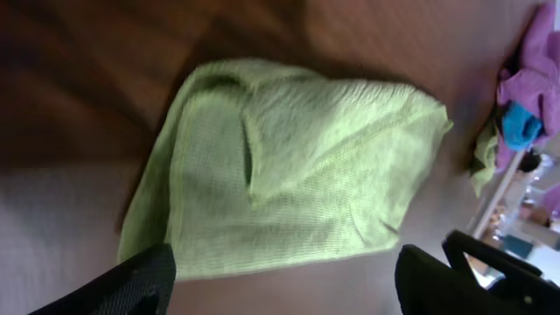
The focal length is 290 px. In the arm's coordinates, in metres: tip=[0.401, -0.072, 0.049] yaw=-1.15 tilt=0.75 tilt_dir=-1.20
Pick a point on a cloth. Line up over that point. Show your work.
Cloth: pixel (292, 157)
Where the gripper would land: (204, 194)
Offset right in the picture ≈ 0.035 m
Offset up in the picture ≈ 0.015 m
Picture right, in the arm's axes = (cos(yaw), sin(yaw)) = (cos(-1.15), sin(-1.15)) = (0.408, -0.913)
Picture up, in the arm's axes = (-sin(yaw), cos(yaw)) = (0.913, 0.408)
Move = offset right × picture right + offset up × picture up = 0.035 × (0.408, -0.913) + 0.015 × (0.913, 0.408) = (0.028, -0.026) m
Goal = tip + move = (0.401, -0.072) + (0.028, -0.026) = (0.429, -0.098) m
Length of the move = √(0.028² + (-0.026)²) = 0.038 m
Lined up to begin with (within 0.02 m)? 0.038 ≥ 0.02, so no
